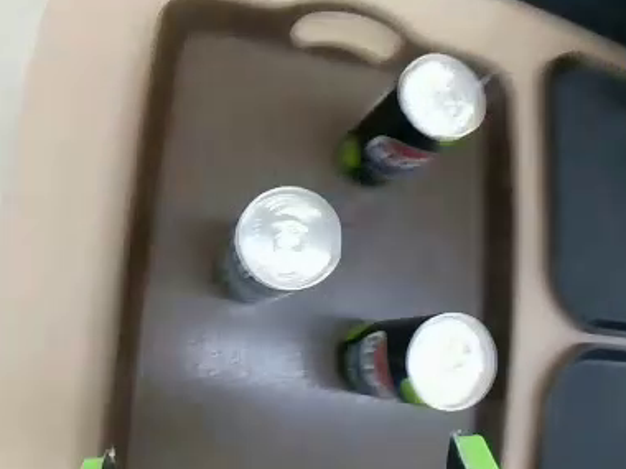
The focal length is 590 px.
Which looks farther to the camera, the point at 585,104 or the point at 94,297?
the point at 585,104

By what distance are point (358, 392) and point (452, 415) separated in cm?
8.1

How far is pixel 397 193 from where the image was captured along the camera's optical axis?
0.45 meters

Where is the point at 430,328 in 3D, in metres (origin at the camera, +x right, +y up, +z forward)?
(0.062, -0.048, 0.302)

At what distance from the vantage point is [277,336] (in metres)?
0.40

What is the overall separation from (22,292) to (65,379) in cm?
6.6

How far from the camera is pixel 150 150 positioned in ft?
1.28

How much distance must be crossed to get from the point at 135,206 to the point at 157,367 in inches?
4.24

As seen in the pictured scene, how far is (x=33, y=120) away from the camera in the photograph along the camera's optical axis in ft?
1.25

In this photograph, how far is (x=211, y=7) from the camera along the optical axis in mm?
418

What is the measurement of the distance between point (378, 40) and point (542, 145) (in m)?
0.17

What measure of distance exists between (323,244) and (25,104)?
24.6 centimetres

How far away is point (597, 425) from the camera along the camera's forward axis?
464 mm

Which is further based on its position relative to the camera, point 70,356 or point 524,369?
point 524,369

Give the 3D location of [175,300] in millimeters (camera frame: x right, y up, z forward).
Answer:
(-92, -43, 387)

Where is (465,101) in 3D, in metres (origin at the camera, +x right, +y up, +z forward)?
(0.090, 0.080, 0.339)

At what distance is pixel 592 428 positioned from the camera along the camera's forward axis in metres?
0.46

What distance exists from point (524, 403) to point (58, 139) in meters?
0.41

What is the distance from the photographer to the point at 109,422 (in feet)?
1.13

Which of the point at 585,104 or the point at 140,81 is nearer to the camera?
the point at 140,81

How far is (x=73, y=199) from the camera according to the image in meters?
0.38
